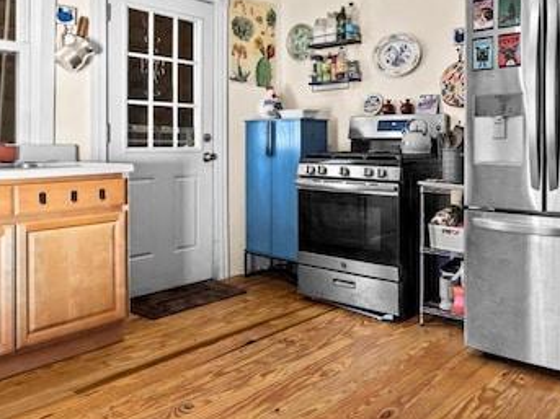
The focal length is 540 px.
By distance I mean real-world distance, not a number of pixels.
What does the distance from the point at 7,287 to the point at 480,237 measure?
2.10 metres

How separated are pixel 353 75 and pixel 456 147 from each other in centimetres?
121

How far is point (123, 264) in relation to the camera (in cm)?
288

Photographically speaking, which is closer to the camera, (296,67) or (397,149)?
(397,149)

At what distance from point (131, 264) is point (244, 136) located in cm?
127

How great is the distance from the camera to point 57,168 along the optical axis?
2605 mm

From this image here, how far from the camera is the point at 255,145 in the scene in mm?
4132

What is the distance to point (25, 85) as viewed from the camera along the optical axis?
123 inches

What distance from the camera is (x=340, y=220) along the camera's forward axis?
334 centimetres

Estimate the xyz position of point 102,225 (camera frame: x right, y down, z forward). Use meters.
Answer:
(-0.86, 0.07, 2.78)

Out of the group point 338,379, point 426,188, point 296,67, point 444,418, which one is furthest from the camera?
point 296,67

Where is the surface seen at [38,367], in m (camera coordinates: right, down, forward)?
(-1.09, 0.71, 2.69)

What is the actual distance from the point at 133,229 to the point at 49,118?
34.6 inches

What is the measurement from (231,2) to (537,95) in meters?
2.56

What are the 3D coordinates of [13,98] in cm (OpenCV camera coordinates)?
(-145, -62, 310)

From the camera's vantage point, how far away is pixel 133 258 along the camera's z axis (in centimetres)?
369

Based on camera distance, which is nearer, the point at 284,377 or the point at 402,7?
the point at 284,377

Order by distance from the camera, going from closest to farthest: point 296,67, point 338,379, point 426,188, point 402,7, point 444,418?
point 444,418
point 338,379
point 426,188
point 402,7
point 296,67

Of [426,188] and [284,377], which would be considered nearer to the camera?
[284,377]

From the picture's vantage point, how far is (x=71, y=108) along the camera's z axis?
329cm

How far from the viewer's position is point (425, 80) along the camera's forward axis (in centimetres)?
352

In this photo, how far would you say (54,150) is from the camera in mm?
3182

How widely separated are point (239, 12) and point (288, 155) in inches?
47.1
